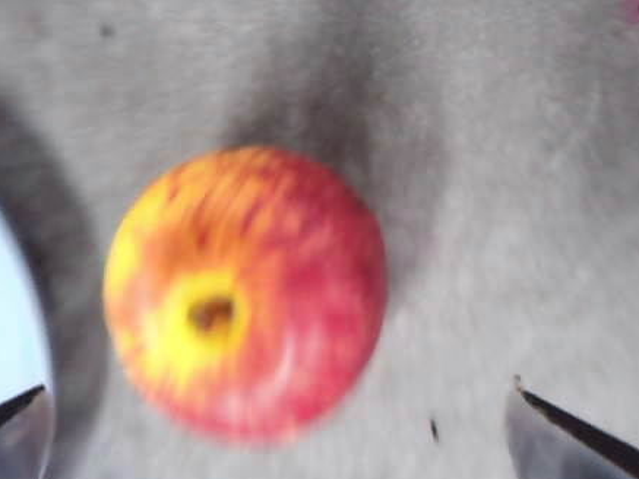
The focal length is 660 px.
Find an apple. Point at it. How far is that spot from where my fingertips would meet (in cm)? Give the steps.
Where the fingertips would meet: pixel (285, 404), depth ≈ 13.4 cm
Apple: pixel (243, 285), depth ≈ 15.1 cm
Forward = object depth − fingertip depth = 15.1 − 13.4 = 1.7 cm
Right of the fingertips ≈ -1.0 cm
Down from the fingertips ≈ -2.4 cm
Distance = √(forward² + right² + down²) = √(1.7² + (-1.0)² + (-2.4)²) = 3.1 cm
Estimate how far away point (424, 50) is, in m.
0.20
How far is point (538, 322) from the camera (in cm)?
19.9
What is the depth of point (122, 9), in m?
0.22
